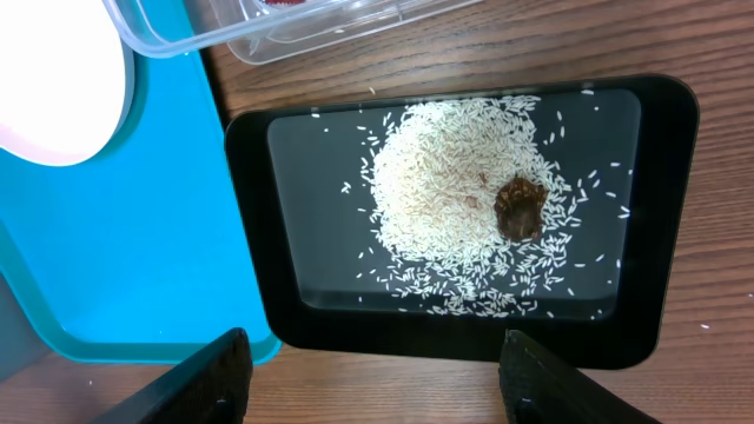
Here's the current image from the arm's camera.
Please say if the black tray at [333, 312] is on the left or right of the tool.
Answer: Left.
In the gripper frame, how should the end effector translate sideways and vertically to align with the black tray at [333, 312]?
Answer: 36 mm to the left, then 146 mm down.
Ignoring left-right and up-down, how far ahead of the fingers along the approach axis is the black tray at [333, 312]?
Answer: About 192 mm.
